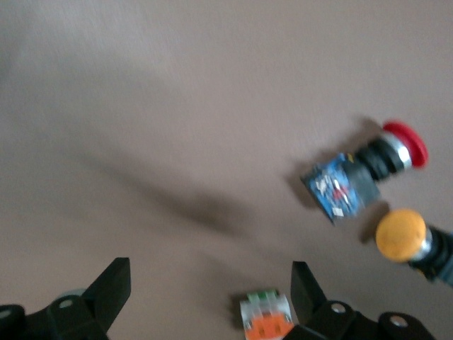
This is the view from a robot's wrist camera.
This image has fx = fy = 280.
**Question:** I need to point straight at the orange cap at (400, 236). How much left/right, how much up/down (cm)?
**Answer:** right 13.3, up 1.4

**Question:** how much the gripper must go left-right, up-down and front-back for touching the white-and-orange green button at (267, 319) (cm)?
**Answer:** right 3.8, down 4.7, forward 3.0

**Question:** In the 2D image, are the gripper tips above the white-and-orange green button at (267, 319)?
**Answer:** yes

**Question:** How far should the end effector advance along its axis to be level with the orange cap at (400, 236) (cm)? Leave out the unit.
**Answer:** 3.2

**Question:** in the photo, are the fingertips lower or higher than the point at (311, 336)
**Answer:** higher

